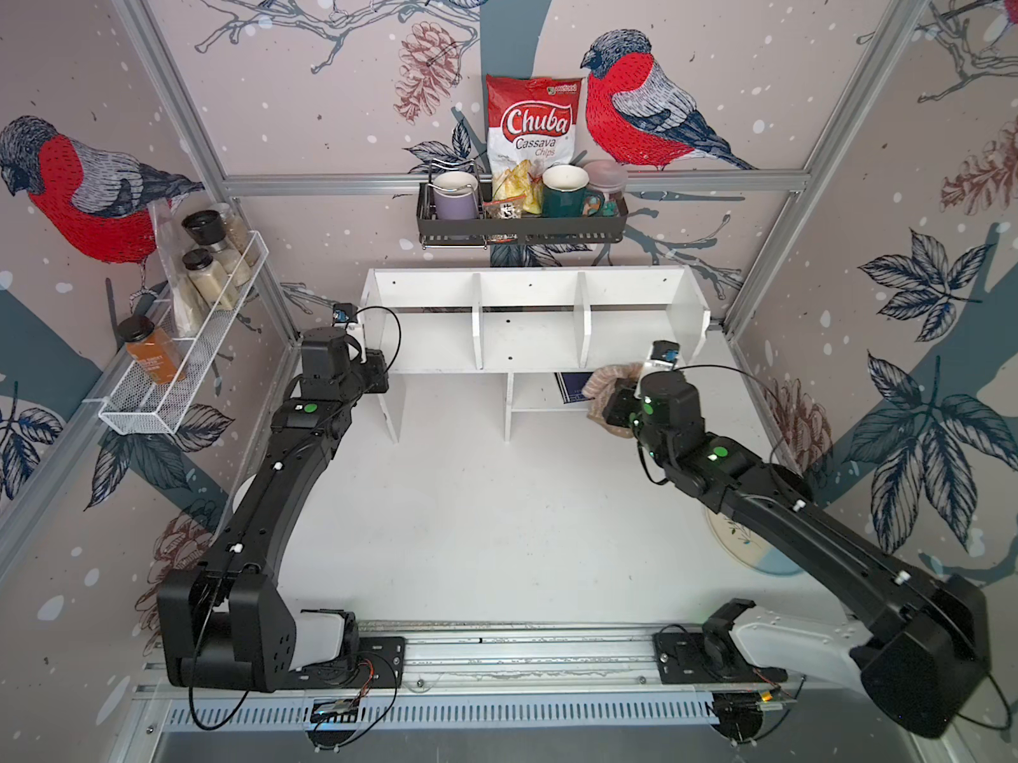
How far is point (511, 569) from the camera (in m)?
0.872
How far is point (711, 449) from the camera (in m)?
0.569
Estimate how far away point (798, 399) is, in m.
1.023
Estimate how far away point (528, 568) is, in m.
0.857
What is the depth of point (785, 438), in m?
1.065
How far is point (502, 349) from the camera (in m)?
0.873
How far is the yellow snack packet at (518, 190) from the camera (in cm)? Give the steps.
Physical span ≈ 9.5 cm
Edge pixels: (518, 162), (518, 217)
Span in pixels = 217 − 162 = 55 px
Focal length ≈ 460 px
Distance = focal length × physical span ÷ span in pixels = 460 × 9.5 ÷ 55 = 79.5 cm
